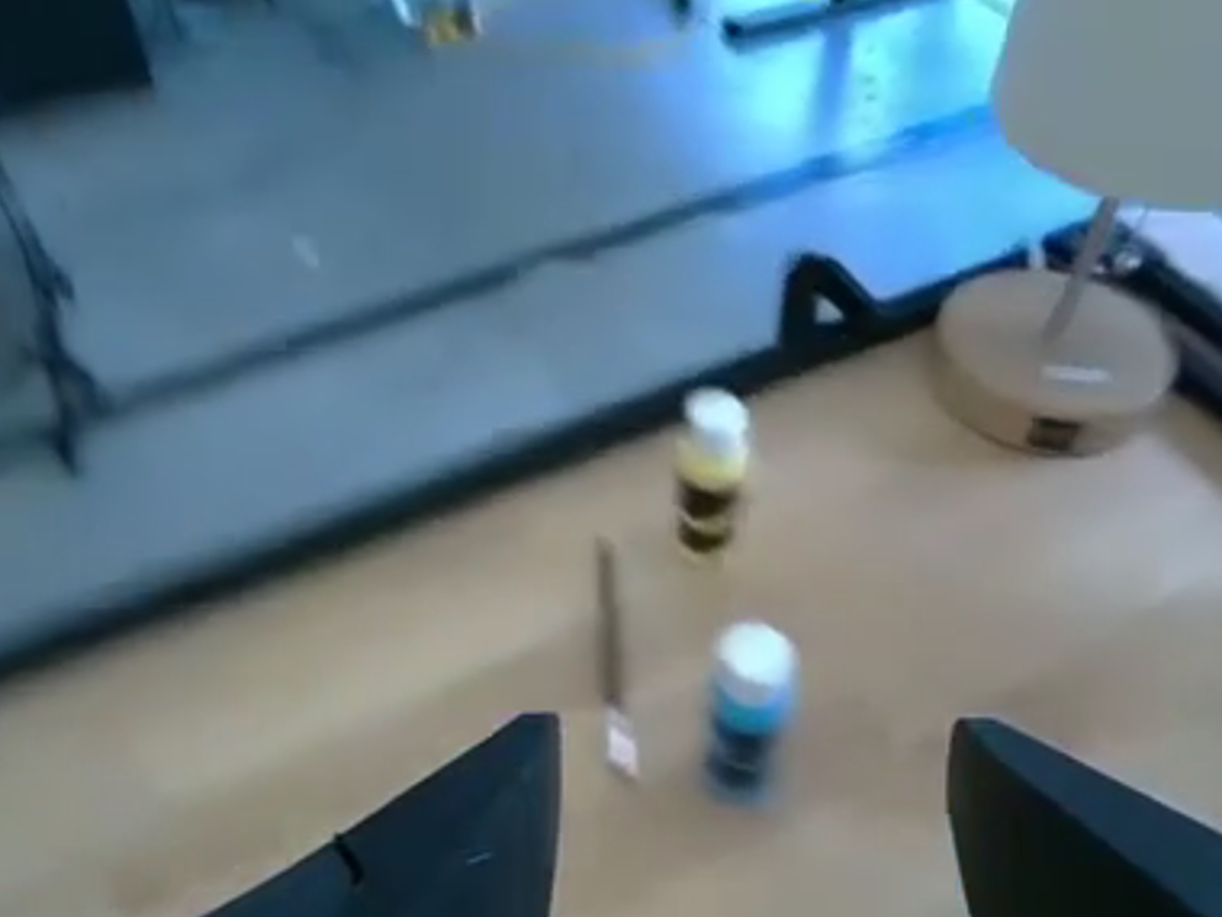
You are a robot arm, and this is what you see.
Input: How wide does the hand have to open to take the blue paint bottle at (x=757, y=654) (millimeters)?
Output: 32 millimeters
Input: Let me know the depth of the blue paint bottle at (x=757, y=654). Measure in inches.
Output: 16.1 inches
